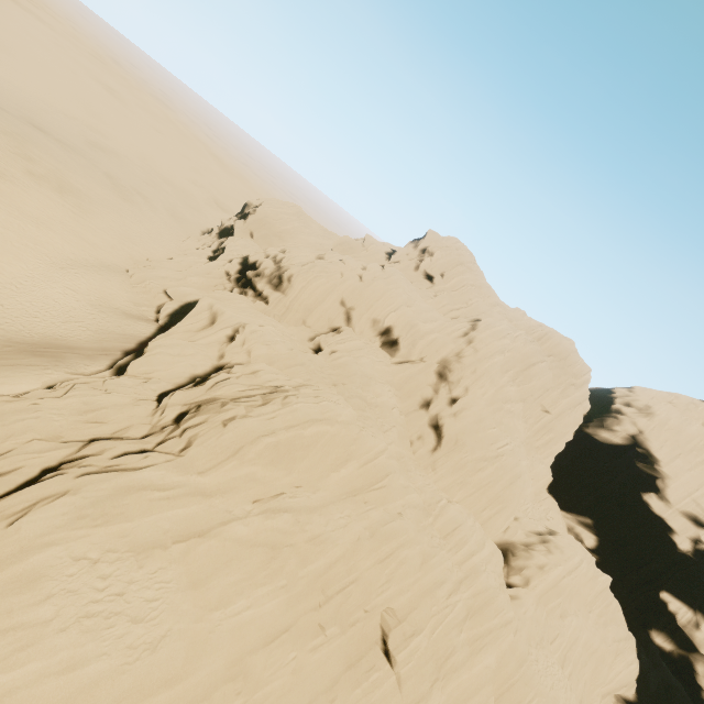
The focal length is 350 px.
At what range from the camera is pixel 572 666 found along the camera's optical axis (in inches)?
1016

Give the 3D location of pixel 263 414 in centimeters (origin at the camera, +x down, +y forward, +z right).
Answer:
(283, 1605, -404)

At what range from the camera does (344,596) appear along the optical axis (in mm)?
16875

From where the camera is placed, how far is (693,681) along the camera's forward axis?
28.3 m

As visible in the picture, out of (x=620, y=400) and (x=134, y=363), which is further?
(x=620, y=400)

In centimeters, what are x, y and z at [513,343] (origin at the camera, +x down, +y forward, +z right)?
(-83, 3538, 1620)

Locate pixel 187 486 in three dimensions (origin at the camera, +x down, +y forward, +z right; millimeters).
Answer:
(5216, 13625, -6365)

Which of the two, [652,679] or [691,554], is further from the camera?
[691,554]

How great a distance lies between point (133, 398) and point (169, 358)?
460cm

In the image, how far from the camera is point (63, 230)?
35.2 metres

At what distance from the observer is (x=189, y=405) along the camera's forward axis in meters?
17.7

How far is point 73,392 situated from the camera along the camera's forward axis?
16.9 m

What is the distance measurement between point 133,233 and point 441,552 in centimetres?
5115

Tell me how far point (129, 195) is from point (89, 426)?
54654mm

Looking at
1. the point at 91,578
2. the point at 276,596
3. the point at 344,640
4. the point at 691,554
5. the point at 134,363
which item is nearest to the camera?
the point at 91,578

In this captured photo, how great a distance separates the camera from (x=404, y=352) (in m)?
33.9

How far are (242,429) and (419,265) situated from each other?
34064mm

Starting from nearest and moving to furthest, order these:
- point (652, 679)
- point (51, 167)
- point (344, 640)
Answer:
point (344, 640)
point (652, 679)
point (51, 167)

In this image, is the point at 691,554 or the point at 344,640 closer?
the point at 344,640

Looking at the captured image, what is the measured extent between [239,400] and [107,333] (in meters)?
19.6

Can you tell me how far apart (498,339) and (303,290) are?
18848mm

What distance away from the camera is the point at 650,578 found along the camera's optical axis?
110 ft

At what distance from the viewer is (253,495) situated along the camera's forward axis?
15.5 meters
